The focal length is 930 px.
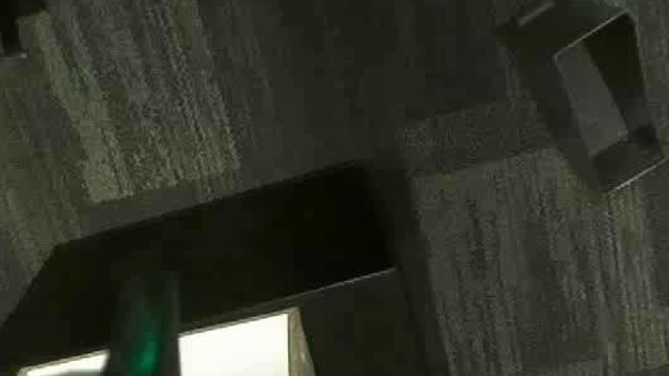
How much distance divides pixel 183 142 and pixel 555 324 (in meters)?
0.727

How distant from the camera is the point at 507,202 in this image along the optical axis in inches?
62.56

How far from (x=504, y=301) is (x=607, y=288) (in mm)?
181

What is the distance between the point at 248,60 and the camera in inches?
58.91

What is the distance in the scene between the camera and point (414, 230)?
1594 millimetres

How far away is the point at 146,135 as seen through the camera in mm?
1519

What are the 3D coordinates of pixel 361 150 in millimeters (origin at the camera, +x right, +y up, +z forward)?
(43, 60, 1547)

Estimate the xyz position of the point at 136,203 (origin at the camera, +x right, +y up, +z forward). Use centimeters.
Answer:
(-33.1, -2.7, 155.0)

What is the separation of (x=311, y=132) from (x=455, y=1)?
0.986ft

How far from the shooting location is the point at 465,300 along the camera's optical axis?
1.636 m

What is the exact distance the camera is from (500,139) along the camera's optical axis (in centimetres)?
155.6

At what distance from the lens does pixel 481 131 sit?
61.01 inches

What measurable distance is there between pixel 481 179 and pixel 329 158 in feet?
0.848

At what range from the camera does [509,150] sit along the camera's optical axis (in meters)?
1.563

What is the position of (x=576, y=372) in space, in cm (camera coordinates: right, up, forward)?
(44.1, -33.8, 169.1)

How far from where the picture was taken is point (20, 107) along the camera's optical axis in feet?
4.923
